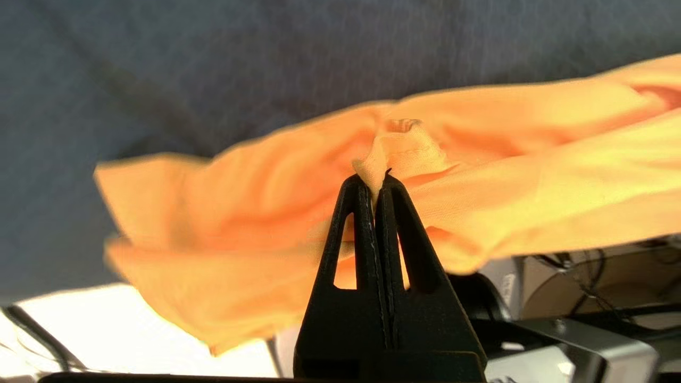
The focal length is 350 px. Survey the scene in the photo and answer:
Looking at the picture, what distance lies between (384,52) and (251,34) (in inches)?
1.96

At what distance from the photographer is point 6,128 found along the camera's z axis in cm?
12.2

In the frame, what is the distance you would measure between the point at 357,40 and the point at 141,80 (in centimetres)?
8.0

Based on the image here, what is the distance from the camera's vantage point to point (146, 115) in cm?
12.9

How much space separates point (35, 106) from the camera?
0.120 m

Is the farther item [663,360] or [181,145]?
[663,360]

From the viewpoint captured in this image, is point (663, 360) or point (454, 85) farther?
point (663, 360)

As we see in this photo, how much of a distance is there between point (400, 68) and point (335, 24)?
0.031 meters

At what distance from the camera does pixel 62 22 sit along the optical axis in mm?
110

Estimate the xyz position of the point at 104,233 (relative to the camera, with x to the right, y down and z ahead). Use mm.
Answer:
(-106, 17, 154)

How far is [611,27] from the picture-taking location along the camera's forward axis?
14.4 centimetres

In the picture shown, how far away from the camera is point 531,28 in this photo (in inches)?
5.44

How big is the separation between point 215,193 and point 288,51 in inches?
2.66

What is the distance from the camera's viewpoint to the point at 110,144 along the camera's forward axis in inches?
5.16

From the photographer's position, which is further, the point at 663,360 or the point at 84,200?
the point at 663,360

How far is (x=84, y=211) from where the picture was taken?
0.472ft

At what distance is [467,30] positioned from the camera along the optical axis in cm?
13.4

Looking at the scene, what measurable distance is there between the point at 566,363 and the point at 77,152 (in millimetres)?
431

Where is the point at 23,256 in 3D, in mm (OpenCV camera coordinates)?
(-140, 27, 150)

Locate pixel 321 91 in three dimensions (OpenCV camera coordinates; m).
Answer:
(-0.008, -0.041, 0.137)

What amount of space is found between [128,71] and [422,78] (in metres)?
0.110
